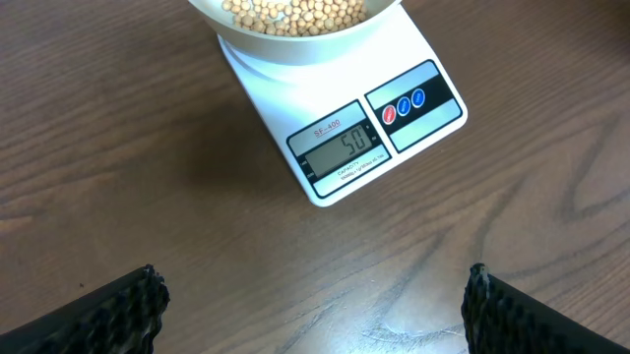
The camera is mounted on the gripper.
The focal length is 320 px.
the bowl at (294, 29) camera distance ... 9.3 inches.
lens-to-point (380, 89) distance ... 10.2 inches.
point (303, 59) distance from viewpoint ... 7.9 inches.
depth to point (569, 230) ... 10.5 inches.
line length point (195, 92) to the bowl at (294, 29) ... 4.0 inches.
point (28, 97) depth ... 10.5 inches.
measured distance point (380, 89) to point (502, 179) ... 5.1 inches.
